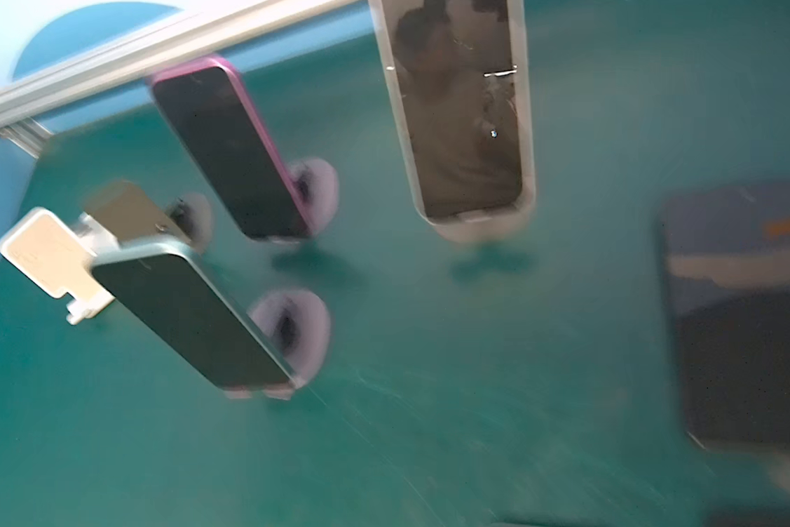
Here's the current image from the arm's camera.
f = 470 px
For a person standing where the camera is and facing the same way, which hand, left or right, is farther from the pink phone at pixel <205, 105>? right
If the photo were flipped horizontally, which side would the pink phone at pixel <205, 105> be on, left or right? right
